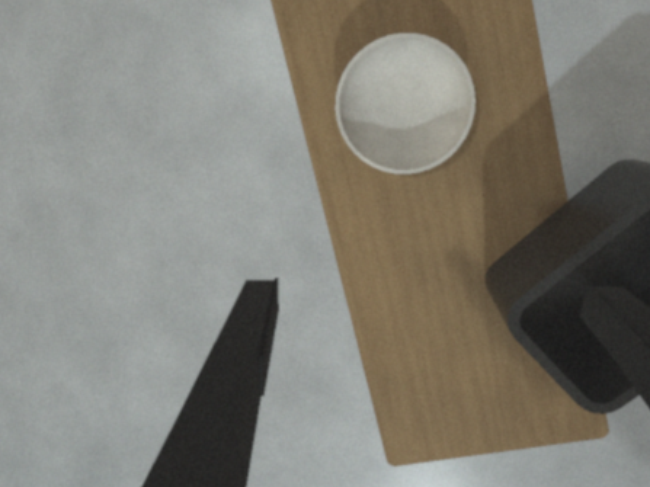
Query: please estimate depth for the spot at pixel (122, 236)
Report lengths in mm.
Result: It's 461 millimeters away.
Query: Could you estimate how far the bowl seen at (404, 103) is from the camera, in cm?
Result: Roughly 39.2 centimeters from the viewpoint.
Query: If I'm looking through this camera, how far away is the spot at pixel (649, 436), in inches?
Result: That's 17.4 inches.
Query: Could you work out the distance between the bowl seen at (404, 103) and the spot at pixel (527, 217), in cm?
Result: Looks like 13.9 centimeters.
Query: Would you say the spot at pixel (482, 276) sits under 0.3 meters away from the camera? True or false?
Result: false
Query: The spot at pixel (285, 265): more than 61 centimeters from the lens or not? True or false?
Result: false
